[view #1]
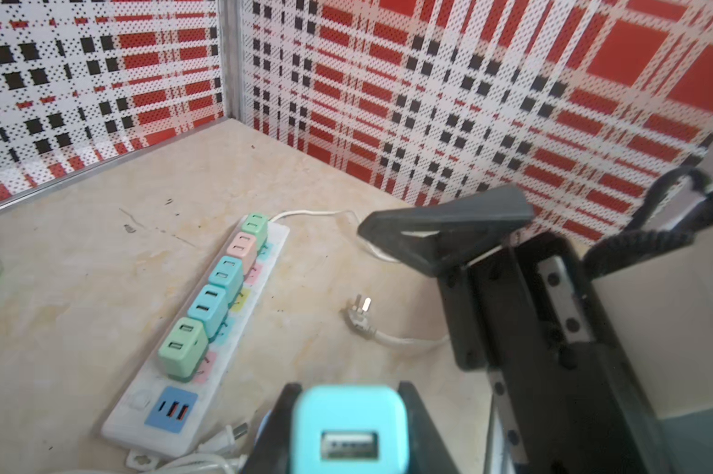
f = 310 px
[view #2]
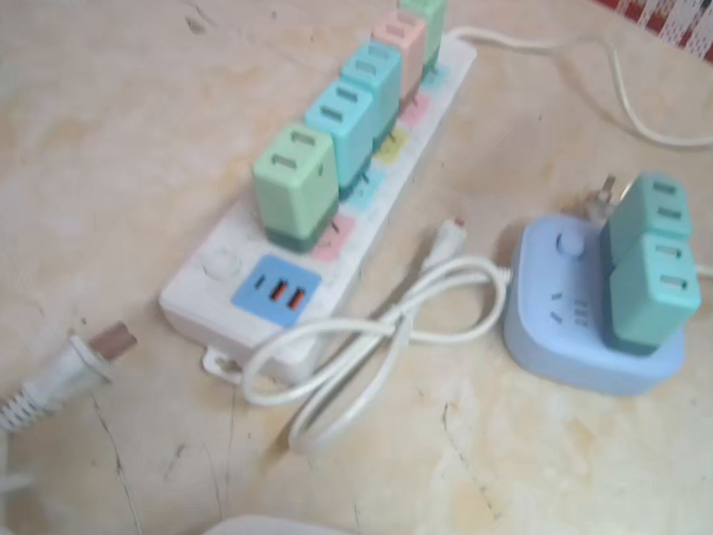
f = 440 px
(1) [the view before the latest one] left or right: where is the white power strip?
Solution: Left.
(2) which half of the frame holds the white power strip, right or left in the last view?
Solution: Left.
